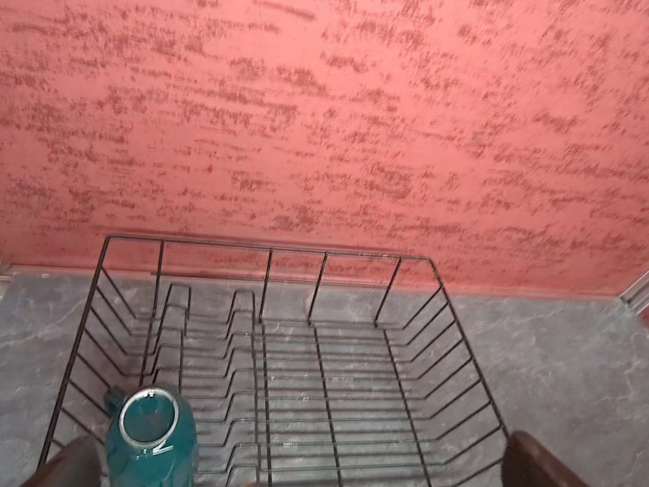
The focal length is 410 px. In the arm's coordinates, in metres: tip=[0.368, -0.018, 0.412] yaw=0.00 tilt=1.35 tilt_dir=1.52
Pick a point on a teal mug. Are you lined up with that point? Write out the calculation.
Teal mug: at (152, 442)
Where the gripper would land, going straight down: below the picture
Offset right in the picture: about -0.063 m
Offset up in the picture: about 0.108 m
Picture right, in the arm's axes = (cos(yaw), sin(yaw)) = (cos(0.00), sin(0.00)) = (1.000, 0.000)
Picture up, in the arm's axes = (-sin(yaw), cos(yaw)) = (0.000, 1.000)
Move = offset right * picture right + offset up * picture up = -0.063 * (1.000, 0.000) + 0.108 * (0.000, 1.000) = (-0.063, 0.108) m
New position = tip + move = (0.368, -0.018) + (-0.063, 0.108) = (0.305, 0.090) m
Length of the move = sqrt((-0.063)^2 + 0.108^2) = 0.125 m
Lined up (within 0.02 m)? 0.125 >= 0.02, so no
